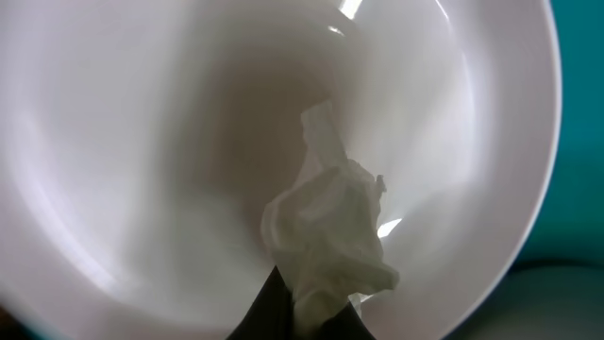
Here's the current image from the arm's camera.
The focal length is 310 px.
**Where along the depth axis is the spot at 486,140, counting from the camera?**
It's roughly 9.6 cm from the lens.

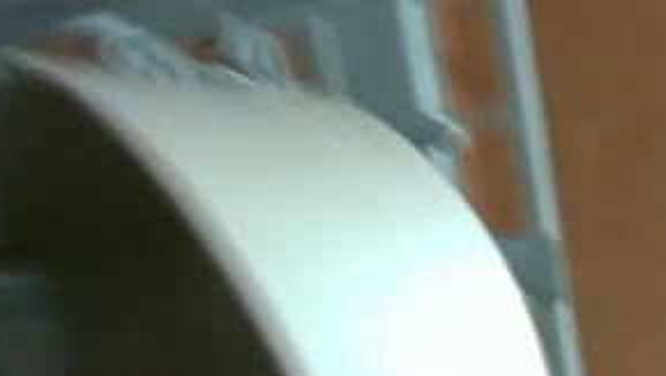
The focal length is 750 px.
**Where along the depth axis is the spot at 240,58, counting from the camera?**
It's roughly 27.8 cm from the lens.

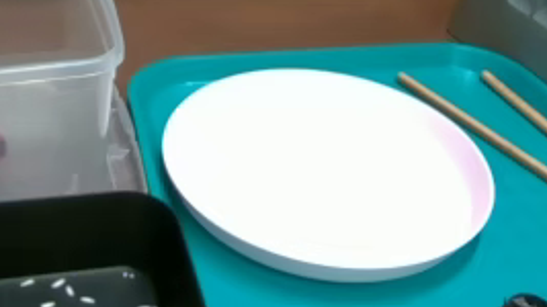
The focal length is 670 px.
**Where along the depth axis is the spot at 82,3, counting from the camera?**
It's roughly 37.7 cm from the lens.

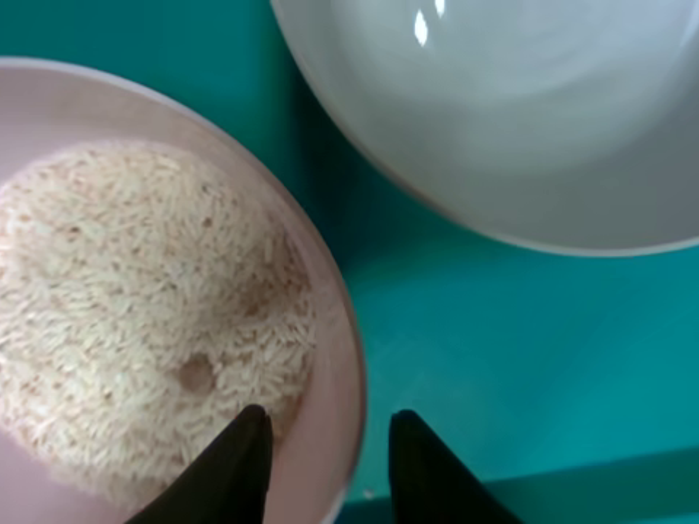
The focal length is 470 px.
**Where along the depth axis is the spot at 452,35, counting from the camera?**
It's roughly 11.7 cm from the lens.

